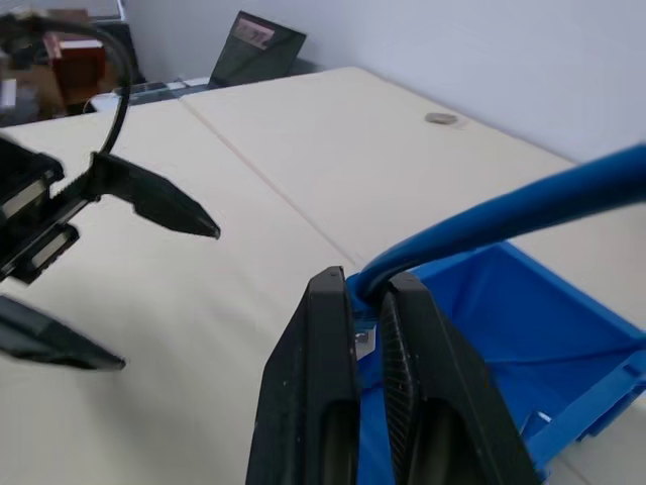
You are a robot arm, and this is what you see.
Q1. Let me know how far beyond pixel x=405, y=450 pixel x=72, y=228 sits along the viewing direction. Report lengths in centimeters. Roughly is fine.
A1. By about 14 cm.

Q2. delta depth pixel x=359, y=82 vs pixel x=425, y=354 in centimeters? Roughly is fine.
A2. I'd say 73 cm.

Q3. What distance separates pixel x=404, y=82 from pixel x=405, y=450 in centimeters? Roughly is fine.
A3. Around 85 cm.

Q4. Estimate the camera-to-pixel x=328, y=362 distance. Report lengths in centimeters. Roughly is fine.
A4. Its depth is about 6 cm.

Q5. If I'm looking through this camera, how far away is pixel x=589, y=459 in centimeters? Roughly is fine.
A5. It's about 24 cm away.

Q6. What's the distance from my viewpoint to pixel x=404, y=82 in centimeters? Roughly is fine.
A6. 81 cm from the camera.

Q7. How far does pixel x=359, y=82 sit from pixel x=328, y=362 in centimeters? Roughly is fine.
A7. Best guess: 81 cm.

